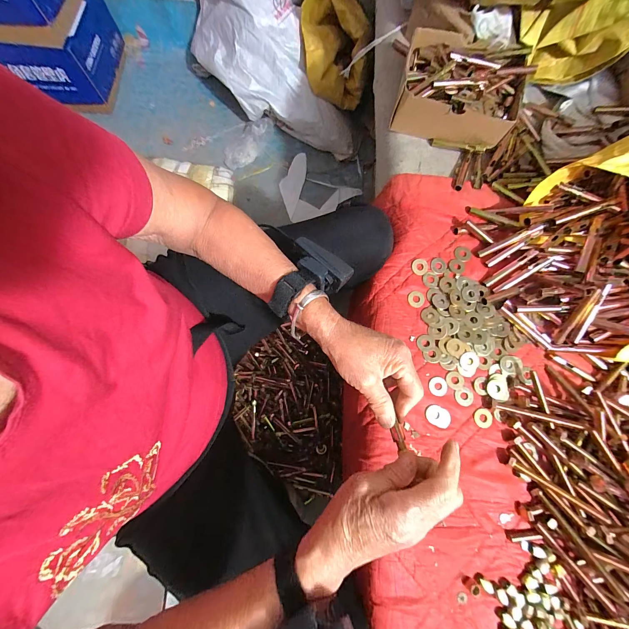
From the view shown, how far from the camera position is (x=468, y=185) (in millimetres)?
469

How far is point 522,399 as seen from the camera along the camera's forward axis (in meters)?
0.376

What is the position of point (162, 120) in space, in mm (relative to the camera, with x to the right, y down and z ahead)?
(-553, -708, 1025)

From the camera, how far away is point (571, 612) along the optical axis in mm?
330

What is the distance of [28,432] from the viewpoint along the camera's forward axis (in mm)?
156

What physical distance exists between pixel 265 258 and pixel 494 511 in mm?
416

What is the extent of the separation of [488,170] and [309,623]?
61.4cm

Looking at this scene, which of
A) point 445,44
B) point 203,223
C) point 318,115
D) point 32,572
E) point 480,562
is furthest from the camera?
point 318,115

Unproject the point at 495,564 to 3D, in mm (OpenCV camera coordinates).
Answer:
(216, 298, 336)

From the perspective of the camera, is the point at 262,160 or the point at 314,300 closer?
the point at 314,300

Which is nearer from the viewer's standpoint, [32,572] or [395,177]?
[32,572]

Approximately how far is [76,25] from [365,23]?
807 millimetres

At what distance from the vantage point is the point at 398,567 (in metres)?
0.331

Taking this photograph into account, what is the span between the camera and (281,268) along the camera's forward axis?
0.297 metres

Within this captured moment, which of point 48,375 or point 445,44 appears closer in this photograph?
point 48,375

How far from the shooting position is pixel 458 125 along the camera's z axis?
1.513 feet

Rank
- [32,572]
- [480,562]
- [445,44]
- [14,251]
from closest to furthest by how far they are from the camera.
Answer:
1. [14,251]
2. [32,572]
3. [480,562]
4. [445,44]

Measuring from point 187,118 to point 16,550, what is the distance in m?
1.231

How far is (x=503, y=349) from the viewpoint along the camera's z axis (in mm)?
397

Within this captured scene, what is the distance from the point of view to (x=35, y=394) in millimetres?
162

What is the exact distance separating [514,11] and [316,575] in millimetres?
851

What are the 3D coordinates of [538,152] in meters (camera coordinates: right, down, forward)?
(0.389, -0.282, 0.488)

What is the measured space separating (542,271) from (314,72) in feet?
2.838
